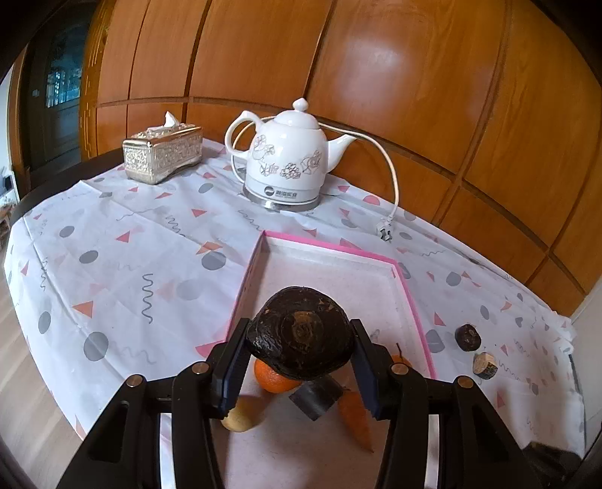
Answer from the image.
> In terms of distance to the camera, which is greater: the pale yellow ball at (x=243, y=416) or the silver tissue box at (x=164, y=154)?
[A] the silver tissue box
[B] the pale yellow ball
A
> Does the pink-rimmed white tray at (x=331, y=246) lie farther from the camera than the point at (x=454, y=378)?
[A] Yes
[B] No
A
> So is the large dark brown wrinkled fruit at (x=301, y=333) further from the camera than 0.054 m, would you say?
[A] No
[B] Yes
B
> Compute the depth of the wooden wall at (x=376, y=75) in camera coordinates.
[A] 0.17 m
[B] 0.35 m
B
